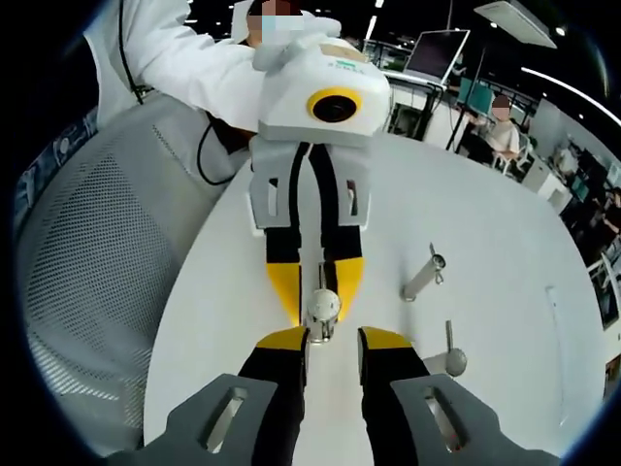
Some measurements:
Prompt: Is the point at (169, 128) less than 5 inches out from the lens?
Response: No.

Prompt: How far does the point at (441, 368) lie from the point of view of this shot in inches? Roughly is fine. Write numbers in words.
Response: Four inches.

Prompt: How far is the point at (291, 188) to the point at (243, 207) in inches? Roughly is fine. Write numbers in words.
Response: Six inches.

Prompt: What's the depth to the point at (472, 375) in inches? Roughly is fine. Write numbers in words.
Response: Five inches.

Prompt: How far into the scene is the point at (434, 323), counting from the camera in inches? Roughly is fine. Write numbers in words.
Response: Seven inches.

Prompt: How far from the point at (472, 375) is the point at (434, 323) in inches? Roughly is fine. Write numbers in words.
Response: Three inches.

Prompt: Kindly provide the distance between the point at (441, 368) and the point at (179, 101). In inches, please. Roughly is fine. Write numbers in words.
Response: Fifteen inches.

